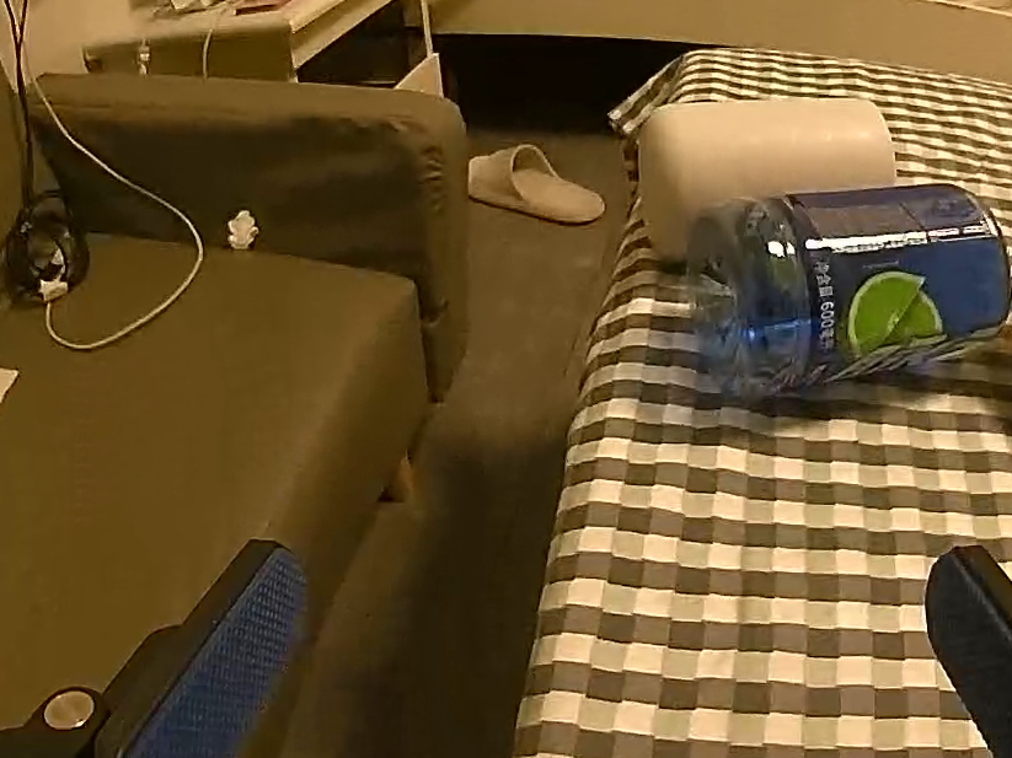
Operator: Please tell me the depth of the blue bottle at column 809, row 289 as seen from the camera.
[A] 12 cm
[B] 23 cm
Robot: [B]
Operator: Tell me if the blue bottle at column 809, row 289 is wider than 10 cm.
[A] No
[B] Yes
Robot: [A]
